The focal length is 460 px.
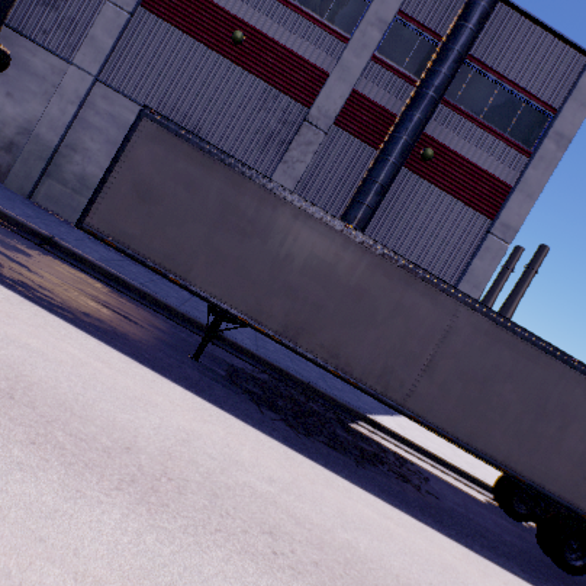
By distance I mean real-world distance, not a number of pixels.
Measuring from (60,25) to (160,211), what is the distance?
11425 millimetres

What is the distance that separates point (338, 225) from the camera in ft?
31.4

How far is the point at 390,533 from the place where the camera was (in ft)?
22.8

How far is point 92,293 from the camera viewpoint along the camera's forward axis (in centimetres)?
1004

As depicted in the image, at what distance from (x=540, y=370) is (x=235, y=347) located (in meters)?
7.17

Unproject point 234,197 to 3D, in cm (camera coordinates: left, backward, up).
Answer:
(121, -939, 195)

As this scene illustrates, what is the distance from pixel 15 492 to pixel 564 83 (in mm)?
20890

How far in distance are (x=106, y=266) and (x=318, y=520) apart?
29.5ft

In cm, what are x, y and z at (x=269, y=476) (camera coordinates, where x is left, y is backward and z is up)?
(34, -638, -249)

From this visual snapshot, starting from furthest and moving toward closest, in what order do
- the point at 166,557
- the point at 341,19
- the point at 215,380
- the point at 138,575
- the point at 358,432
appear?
the point at 341,19
the point at 358,432
the point at 215,380
the point at 166,557
the point at 138,575

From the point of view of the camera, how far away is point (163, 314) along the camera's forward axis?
1186cm

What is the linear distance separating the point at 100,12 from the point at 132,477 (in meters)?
16.8

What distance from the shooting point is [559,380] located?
33.1ft

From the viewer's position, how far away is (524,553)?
9948 mm

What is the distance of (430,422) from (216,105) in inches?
503

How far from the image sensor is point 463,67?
56.8ft

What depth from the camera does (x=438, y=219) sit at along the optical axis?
1757cm

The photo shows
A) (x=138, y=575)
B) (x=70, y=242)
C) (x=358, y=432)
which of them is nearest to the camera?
(x=138, y=575)

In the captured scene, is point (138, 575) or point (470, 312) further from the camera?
point (470, 312)

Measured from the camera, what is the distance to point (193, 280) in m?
9.45

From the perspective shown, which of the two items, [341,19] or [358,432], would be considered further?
[341,19]

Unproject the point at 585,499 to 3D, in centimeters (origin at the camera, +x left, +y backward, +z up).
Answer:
(-617, -1028, -436)

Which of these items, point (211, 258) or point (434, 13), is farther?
point (434, 13)
